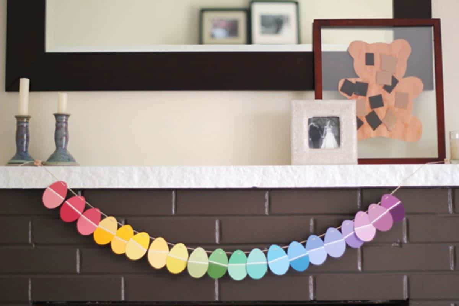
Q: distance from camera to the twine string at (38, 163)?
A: 1.38 meters
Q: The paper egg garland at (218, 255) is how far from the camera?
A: 1.34 meters
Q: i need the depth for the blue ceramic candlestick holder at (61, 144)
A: 1.45 meters
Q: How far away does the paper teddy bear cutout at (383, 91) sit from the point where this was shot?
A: 1.51 meters
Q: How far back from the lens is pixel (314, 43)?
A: 1.52 meters
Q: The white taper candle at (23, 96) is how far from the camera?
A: 1.44 meters
